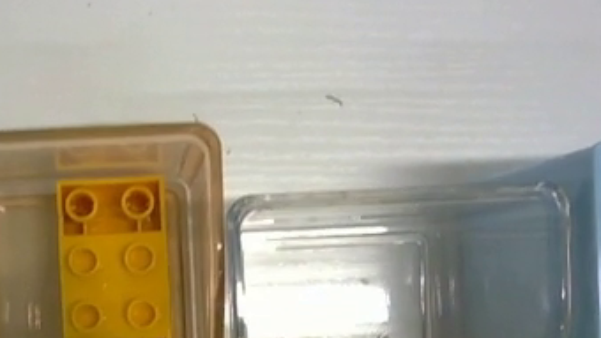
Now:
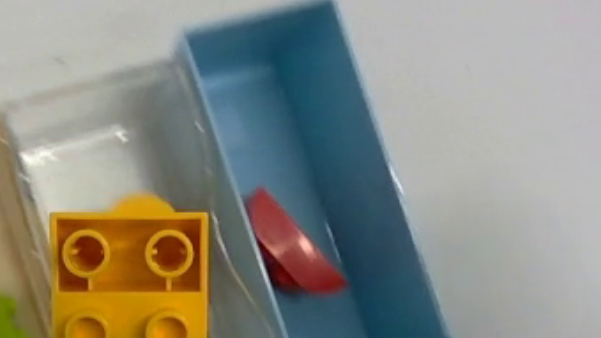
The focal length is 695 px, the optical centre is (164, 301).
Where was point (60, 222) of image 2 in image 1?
moved
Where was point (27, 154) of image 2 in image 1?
[246, 240]
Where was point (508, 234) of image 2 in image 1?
out of view
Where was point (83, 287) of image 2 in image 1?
moved
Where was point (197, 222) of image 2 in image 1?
moved
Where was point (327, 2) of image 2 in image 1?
out of view
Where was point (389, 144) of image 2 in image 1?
out of view
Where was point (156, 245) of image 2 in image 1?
moved
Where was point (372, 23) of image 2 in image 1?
out of view
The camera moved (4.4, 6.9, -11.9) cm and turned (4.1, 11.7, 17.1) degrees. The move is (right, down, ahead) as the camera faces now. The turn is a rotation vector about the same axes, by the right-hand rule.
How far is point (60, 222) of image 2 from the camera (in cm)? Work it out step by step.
In image 1: it moved, so can't triangulate
Depth ≈ 14.0 cm
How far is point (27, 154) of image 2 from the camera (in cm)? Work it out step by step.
In image 1: (246, 240)
Lens distortion: small
With the camera's turn undone = (246, 240) rotated by (-4.1, -11.7, -17.1) degrees = (91, 289)
Parallax in y = 289 - 154 = 135 px
Pixels from centre = 289 - 301 = -12 px
Depth = (focal length * move down - pixels from centre * move ahead) / parallax = (695 * 6.9 - (-12) * (-11.9)) / 135 = (4795.5 - 142.8) / 135 = 4652.7 / 135 = 34.5 cm
